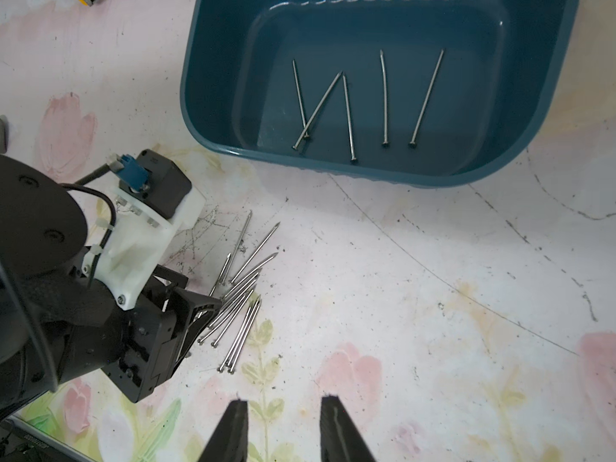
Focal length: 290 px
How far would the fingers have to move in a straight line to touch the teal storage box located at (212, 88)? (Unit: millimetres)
About 254 millimetres.
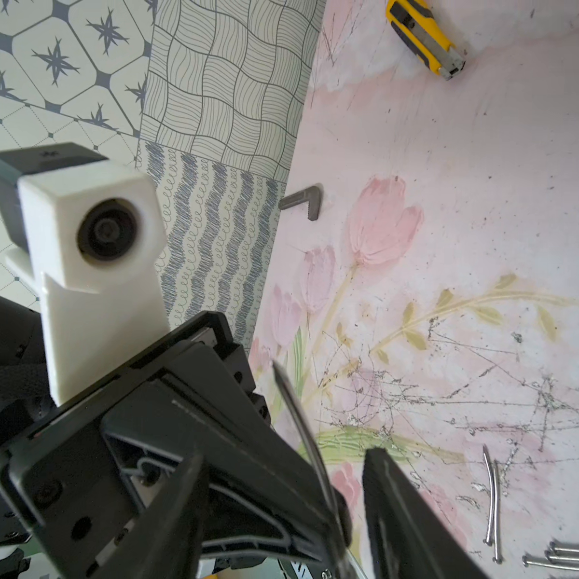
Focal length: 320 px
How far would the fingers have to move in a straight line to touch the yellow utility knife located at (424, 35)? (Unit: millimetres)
About 429 millimetres.
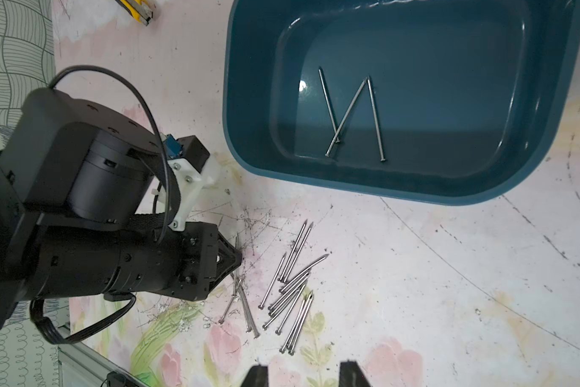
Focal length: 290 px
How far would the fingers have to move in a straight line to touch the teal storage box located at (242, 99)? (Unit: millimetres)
About 243 millimetres.
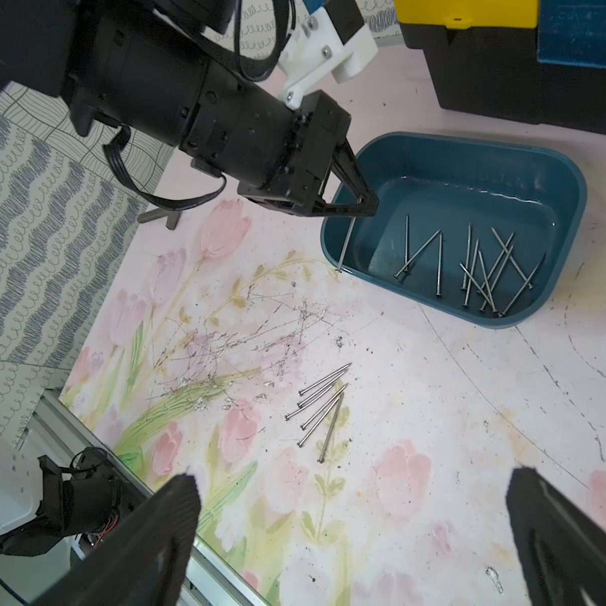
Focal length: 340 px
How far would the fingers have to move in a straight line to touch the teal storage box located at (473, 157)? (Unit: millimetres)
About 349 millimetres.
